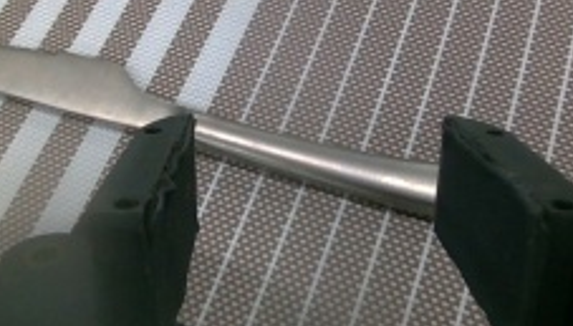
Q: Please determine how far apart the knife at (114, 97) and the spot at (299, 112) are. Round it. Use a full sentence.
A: The real-world distance between the knife at (114, 97) and the spot at (299, 112) is approximately 6 cm.
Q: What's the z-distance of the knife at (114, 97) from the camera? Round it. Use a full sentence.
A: The camera is separated from the knife at (114, 97) by 18 cm.
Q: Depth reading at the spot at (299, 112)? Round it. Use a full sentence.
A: The distance from the camera to the spot at (299, 112) is 17 cm.
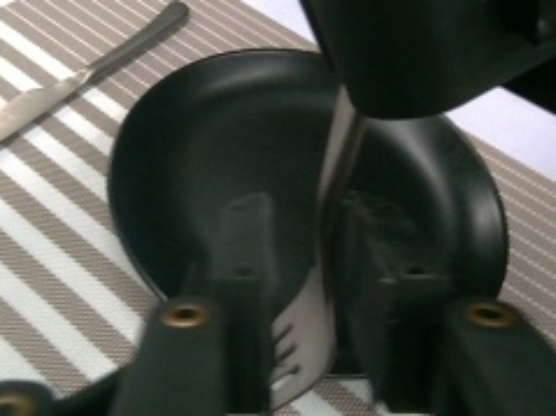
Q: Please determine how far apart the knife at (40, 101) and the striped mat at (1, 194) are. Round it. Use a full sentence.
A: The real-world distance between the knife at (40, 101) and the striped mat at (1, 194) is approximately 7 cm.
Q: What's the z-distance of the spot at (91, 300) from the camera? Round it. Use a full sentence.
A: The camera is separated from the spot at (91, 300) by 23 cm.
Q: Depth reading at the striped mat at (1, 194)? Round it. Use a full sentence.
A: The distance from the camera to the striped mat at (1, 194) is 25 cm.
